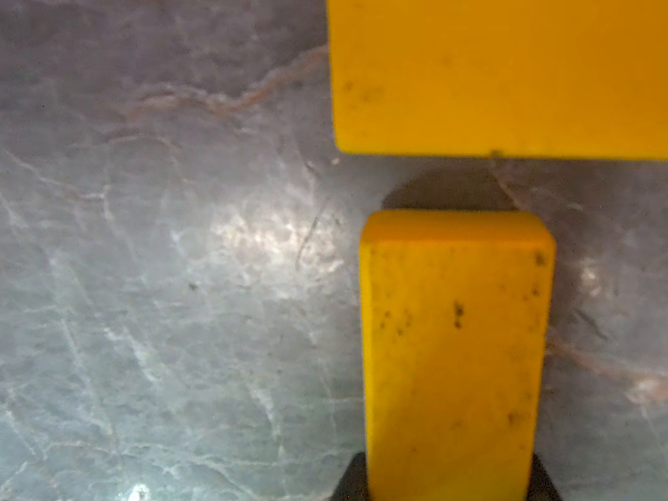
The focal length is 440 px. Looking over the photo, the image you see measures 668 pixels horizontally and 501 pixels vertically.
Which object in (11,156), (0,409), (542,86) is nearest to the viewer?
(542,86)

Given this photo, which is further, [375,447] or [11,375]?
[11,375]

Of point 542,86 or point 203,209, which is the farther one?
point 203,209

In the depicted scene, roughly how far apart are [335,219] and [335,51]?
0.101 feet

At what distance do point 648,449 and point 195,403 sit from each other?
0.320 feet

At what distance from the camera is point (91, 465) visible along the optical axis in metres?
0.119

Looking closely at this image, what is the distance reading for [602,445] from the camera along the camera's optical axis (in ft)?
0.275

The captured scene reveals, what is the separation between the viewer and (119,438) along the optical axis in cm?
11.4

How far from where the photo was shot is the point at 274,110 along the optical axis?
7.8 cm

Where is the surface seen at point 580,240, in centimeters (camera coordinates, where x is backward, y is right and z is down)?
(-7.1, 4.4, -0.2)

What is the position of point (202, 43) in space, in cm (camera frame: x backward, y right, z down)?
(-7.8, -2.0, -3.2)

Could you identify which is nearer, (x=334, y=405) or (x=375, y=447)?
(x=375, y=447)

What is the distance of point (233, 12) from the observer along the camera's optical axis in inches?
2.94

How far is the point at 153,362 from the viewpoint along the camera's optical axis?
10.4 cm

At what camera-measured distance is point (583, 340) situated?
0.253 ft

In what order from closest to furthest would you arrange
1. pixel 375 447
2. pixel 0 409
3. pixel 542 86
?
pixel 542 86 < pixel 375 447 < pixel 0 409

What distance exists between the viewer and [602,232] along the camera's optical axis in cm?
6.9

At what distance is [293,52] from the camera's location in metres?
0.074

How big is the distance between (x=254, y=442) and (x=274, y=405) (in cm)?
1.1

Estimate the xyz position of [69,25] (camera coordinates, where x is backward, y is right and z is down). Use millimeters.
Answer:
(-83, -42, -35)

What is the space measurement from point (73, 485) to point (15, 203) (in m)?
0.065

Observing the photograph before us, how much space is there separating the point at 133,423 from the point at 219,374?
0.082ft

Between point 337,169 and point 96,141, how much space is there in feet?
0.141
